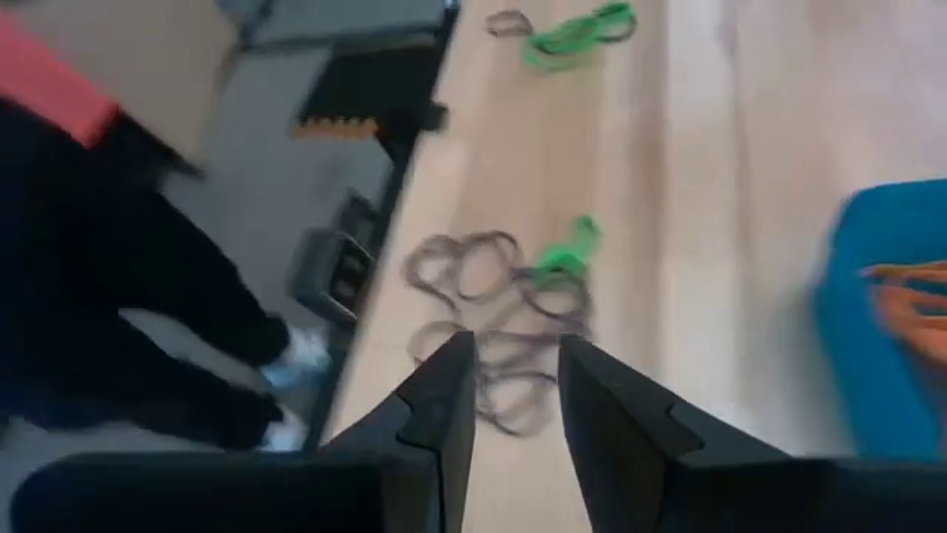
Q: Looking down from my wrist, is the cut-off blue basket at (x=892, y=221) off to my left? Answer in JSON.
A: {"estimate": false}
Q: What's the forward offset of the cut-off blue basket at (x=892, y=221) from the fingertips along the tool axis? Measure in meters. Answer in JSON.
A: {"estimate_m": 0.111}
